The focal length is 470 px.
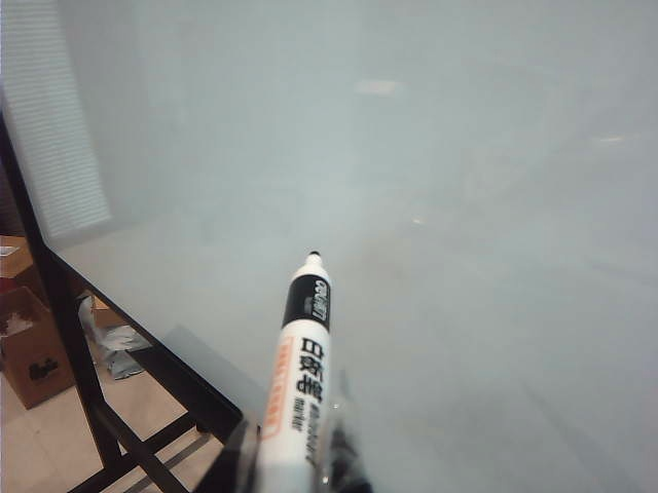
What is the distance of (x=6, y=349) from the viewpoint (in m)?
1.35

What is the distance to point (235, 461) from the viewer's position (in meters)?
0.08

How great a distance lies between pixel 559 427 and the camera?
228 millimetres

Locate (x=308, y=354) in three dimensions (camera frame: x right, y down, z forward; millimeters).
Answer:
(-6, 27, 115)

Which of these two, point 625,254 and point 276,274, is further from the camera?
point 276,274

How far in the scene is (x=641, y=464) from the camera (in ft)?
0.67

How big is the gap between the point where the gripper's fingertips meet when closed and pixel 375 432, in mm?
257

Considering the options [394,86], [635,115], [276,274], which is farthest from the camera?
[276,274]

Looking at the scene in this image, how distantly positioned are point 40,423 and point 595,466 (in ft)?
5.31

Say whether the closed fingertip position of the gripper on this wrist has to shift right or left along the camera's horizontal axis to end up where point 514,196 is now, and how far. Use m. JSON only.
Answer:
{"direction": "right", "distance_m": 0.090}

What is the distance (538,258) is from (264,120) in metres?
0.19

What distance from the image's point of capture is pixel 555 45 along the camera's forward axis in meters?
0.18

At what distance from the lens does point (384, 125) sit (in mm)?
248

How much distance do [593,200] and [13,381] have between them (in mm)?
1684

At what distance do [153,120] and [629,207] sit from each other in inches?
14.53

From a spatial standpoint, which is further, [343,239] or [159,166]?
[159,166]

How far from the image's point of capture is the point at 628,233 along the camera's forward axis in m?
0.18

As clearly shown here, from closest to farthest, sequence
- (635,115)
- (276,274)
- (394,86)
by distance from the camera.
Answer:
1. (635,115)
2. (394,86)
3. (276,274)

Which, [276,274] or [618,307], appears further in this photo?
[276,274]

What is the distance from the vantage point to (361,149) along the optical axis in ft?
0.86

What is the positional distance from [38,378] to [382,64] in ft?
5.30

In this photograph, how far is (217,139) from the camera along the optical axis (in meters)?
0.35

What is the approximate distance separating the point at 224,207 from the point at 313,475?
0.31 meters

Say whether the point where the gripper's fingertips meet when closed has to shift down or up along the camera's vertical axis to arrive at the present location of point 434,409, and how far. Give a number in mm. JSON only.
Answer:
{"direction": "down", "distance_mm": 62}

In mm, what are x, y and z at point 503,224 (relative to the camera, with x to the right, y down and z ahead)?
(79, -10, 219)

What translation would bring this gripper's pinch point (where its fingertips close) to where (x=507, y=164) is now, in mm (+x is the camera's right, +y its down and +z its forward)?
(86, -73, 114)

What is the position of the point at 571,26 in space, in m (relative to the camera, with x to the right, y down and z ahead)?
(0.089, -0.083, 0.177)
